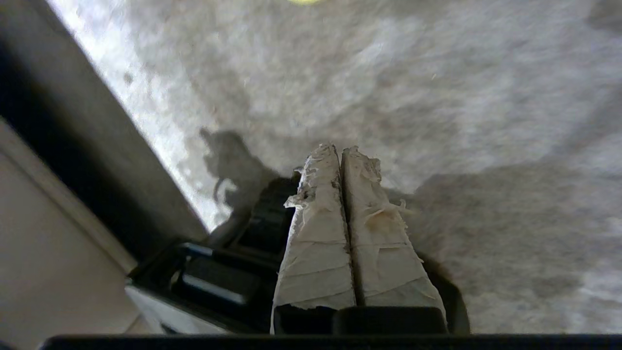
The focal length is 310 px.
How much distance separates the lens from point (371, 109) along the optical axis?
0.364 meters

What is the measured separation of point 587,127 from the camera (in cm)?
27.9

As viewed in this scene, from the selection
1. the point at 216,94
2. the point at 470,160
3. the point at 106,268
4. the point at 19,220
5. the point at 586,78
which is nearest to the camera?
the point at 586,78

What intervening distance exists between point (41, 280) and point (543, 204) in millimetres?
851

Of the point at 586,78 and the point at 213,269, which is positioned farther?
the point at 213,269

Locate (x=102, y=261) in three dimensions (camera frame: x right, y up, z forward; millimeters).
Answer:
(-475, -194, 707)

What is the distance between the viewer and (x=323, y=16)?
1.057 feet

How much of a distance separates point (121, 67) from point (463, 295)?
67.6cm

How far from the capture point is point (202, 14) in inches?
15.11

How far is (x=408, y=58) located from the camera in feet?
1.017

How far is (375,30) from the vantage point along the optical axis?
0.308 meters

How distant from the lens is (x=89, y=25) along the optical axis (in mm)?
490

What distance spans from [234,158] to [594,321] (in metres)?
0.570

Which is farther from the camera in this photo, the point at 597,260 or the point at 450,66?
the point at 597,260

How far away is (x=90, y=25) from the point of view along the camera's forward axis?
48.7 cm

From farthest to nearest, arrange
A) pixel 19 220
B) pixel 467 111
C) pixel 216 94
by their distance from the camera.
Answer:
pixel 19 220 → pixel 216 94 → pixel 467 111

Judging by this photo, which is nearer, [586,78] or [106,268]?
[586,78]

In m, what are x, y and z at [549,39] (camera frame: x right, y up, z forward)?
(0.195, 0.112, 0.253)

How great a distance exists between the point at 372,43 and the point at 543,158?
0.207m

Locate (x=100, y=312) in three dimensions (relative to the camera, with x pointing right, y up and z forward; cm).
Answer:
(-50.5, -32.6, 74.2)

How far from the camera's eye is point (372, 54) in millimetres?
324

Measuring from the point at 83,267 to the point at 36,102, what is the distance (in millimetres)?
406

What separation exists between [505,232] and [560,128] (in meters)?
0.151
